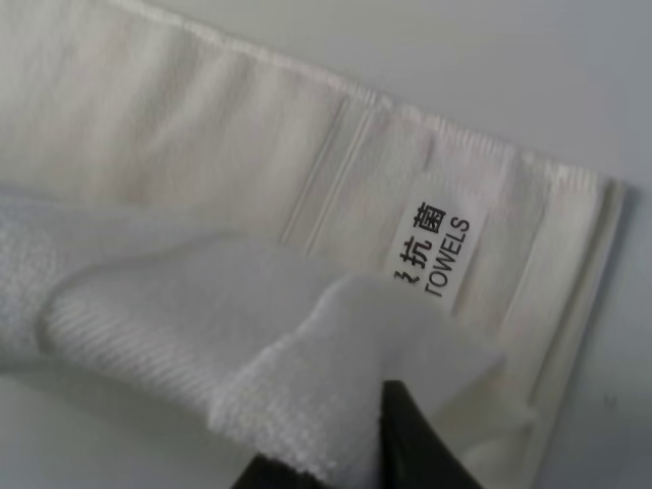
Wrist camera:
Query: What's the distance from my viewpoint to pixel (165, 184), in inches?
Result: Pixel (165, 184) sits about 10.2 in away.
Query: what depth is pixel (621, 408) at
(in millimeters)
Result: Approximately 223 mm.
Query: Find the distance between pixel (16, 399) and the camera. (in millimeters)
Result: It's roughly 254 mm from the lens.
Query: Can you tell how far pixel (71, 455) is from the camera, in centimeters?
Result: It's 24.8 cm away.
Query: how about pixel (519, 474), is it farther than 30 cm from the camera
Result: no
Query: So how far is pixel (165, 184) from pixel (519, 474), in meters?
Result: About 0.177 m apart.
